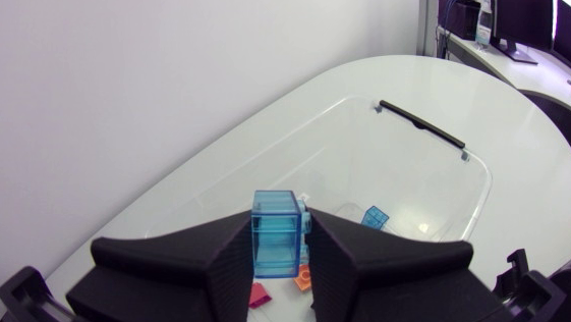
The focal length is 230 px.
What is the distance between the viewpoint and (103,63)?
28.5 cm

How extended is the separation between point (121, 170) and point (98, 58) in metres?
0.24

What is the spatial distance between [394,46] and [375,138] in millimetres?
1004

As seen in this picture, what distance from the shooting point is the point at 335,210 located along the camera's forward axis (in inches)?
13.48

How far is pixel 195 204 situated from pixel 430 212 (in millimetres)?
258

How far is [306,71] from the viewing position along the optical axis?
0.65m

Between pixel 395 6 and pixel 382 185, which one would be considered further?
pixel 395 6

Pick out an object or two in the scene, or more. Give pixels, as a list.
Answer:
- clear container [479, 174]
- translucent blue brick [275, 235]

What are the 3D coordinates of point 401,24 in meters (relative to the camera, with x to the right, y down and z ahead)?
(0.609, -0.698, 0.937)

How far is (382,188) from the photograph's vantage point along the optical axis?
29.6cm

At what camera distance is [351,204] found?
35.5 cm

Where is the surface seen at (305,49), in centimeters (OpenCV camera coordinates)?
(6.0, -32.0, 60.8)

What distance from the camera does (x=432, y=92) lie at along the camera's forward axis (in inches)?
20.97

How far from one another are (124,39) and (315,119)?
36.3 centimetres

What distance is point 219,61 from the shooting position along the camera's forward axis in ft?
1.49

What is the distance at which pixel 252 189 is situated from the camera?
0.731 ft

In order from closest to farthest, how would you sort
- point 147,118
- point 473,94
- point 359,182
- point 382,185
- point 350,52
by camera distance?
point 382,185, point 359,182, point 147,118, point 473,94, point 350,52

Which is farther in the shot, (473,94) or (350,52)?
(350,52)
